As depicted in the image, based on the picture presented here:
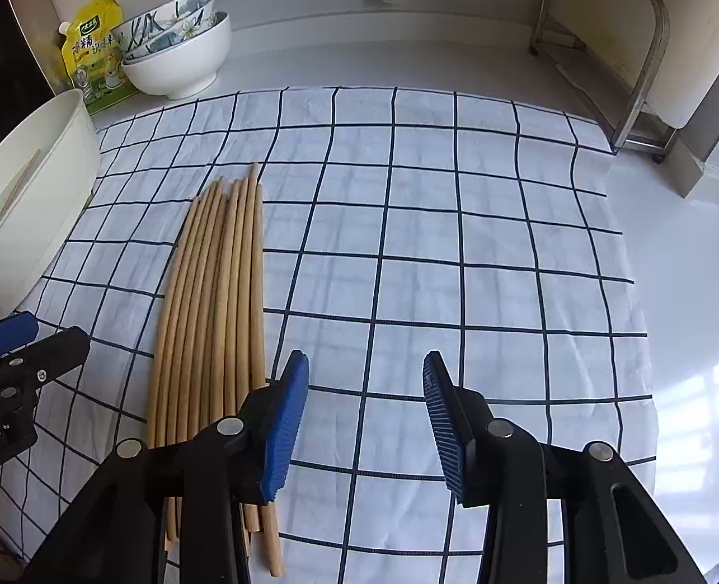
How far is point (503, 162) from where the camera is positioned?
0.707ft

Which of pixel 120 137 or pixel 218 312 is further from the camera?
pixel 120 137

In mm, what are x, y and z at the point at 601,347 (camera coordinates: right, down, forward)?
(131, 31, 152)

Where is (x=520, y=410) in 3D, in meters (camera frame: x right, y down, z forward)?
(0.075, 0.057, 0.144)

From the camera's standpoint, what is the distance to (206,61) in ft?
0.86

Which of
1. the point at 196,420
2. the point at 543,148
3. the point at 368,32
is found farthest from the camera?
the point at 368,32

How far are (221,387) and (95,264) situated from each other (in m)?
0.15

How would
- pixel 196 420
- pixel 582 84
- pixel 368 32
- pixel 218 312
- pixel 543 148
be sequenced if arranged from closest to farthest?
pixel 196 420
pixel 218 312
pixel 543 148
pixel 582 84
pixel 368 32

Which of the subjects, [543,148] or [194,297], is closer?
[194,297]

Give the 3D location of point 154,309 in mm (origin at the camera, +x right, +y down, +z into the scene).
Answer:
(-124, 11, 182)

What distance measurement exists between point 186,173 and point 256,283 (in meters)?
0.13

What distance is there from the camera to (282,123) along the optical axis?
24.1 cm

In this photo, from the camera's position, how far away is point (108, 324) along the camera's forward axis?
177mm

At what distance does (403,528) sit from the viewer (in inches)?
4.90

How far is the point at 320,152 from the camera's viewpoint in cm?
23.0

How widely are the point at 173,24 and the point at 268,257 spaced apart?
0.25 m

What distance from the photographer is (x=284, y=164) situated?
22.7cm

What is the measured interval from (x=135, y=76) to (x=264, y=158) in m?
0.20

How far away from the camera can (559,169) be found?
0.21 metres

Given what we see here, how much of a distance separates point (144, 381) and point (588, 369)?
24.1cm

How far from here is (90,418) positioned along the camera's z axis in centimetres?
14.9

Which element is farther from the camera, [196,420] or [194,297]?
[194,297]

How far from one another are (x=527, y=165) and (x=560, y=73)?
173mm
